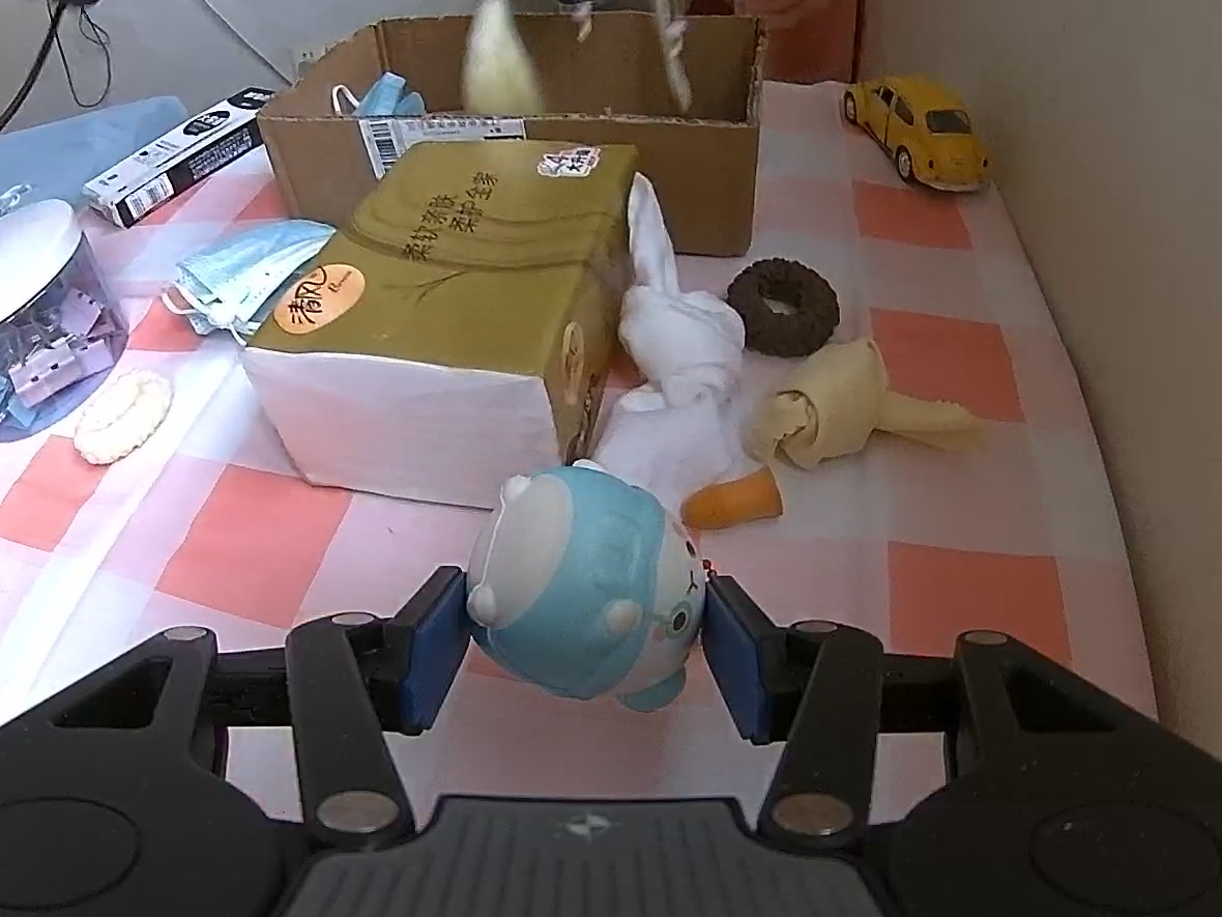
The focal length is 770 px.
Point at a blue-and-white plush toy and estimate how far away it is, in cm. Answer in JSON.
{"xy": [589, 592], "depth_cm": 12.3}
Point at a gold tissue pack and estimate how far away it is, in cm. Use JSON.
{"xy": [449, 291], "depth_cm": 21.3}
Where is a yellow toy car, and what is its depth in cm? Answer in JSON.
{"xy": [921, 131], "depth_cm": 34.7}
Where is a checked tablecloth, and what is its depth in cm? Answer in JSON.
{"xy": [957, 592], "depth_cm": 19.7}
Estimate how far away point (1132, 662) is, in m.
0.172
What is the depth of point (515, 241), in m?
0.229
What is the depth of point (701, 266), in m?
0.317
